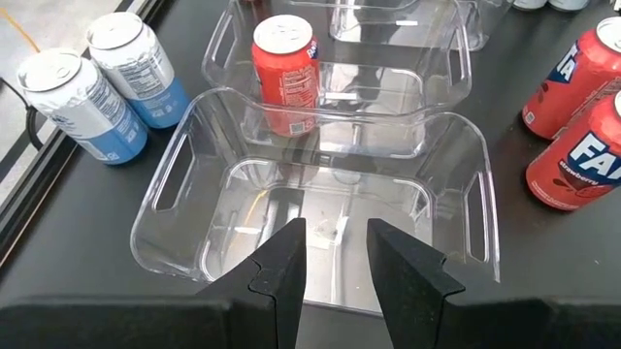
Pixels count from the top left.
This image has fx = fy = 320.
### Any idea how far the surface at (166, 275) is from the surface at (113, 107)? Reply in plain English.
My estimate is 181 mm.

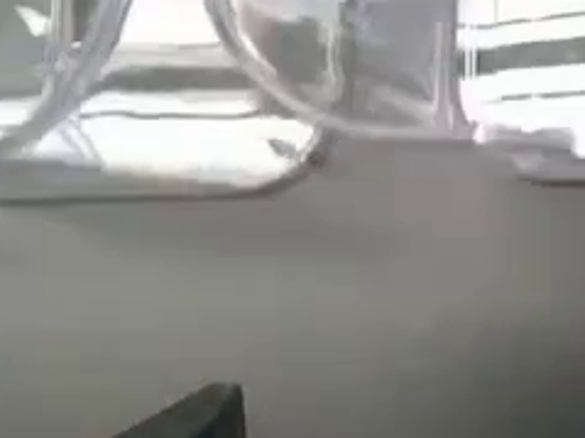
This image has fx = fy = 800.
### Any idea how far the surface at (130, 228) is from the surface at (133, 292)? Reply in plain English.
My estimate is 19 mm.

